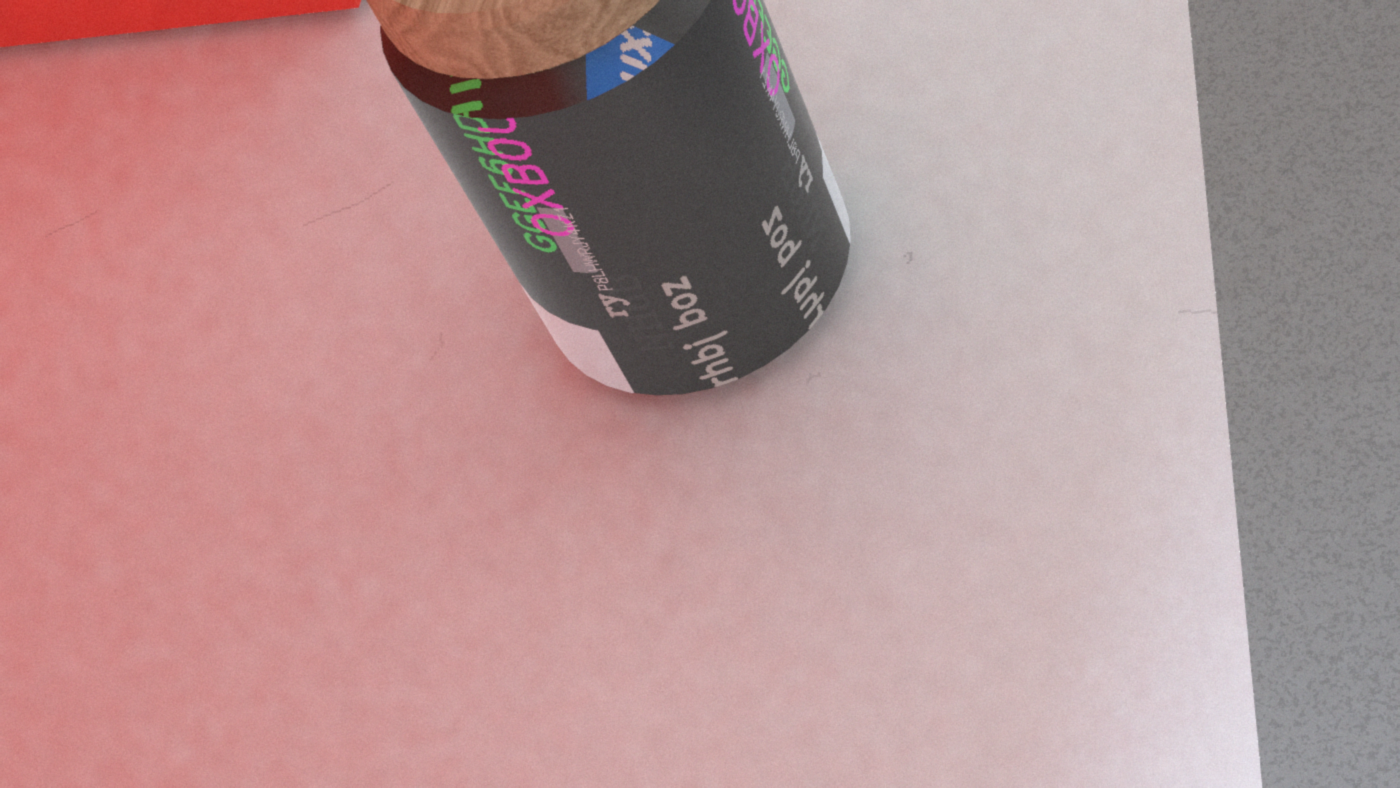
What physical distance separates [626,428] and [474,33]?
10.4 cm

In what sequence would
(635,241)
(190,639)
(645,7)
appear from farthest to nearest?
(190,639)
(635,241)
(645,7)

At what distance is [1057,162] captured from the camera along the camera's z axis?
16.98 inches

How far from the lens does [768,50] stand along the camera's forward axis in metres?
0.383

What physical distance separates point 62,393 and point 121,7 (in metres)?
0.107

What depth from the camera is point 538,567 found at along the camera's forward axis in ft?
1.358

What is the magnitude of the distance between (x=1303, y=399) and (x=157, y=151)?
0.713 m

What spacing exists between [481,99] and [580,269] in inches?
1.69

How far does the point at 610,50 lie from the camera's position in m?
0.354

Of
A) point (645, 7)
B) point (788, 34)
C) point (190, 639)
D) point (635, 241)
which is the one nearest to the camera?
point (645, 7)

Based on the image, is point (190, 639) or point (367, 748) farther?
point (190, 639)

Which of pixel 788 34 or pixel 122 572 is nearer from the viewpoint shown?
pixel 122 572

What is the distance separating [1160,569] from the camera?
1.226 ft

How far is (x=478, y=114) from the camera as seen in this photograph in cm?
36.0

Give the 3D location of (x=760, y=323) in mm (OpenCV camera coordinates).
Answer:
(11, -13, 409)

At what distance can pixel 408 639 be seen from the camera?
1.357 feet

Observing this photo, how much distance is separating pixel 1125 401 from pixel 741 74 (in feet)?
0.299

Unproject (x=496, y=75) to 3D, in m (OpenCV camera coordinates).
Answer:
(-0.033, -0.051, 0.354)

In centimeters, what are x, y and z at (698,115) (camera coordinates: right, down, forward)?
(0.0, -4.6, 36.8)

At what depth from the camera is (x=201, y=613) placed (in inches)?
17.02

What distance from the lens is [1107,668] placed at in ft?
1.202

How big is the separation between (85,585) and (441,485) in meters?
0.078

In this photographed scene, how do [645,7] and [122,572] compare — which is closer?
[645,7]
